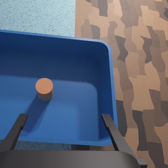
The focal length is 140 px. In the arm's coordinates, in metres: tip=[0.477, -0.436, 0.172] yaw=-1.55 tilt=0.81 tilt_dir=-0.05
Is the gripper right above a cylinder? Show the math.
Cylinder: pixel (44, 89)
Spot straight below the gripper: (59, 127)
Offset right in the image ≈ -0.031 m
Offset up in the image ≈ 0.060 m
Image right, in the arm's axes = (cos(yaw), sin(yaw)) = (cos(-1.55), sin(-1.55)) = (0.021, -1.000)
Image up, in the arm's axes = (-sin(yaw), cos(yaw)) = (1.000, 0.021)
Move = offset right × image right + offset up × image up = -0.031 × (0.021, -1.000) + 0.060 × (1.000, 0.021) = (0.059, 0.032) m
New position = tip + move = (0.477, -0.436) + (0.059, 0.032) = (0.536, -0.404) m
Distance to move = √(0.059² + 0.032²) = 0.067 m
Lined up (within 0.02 m)? 0.067 ≥ 0.02, so no
